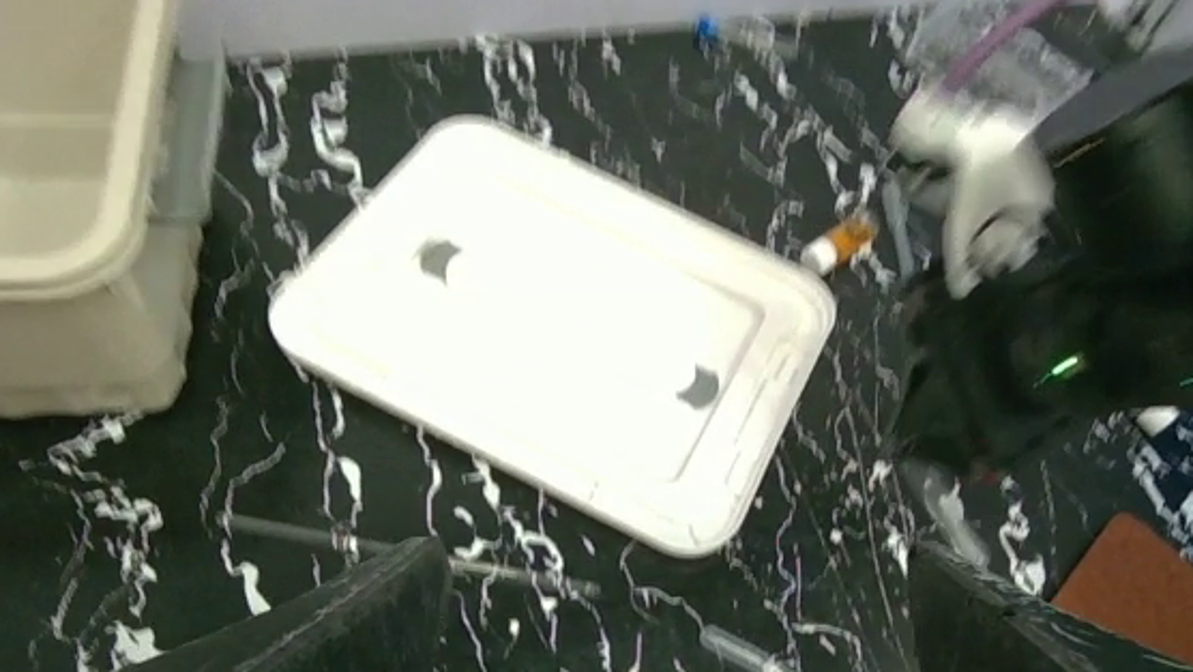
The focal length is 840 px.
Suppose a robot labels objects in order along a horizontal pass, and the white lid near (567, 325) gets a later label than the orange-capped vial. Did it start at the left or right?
right
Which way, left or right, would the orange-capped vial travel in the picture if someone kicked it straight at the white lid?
left
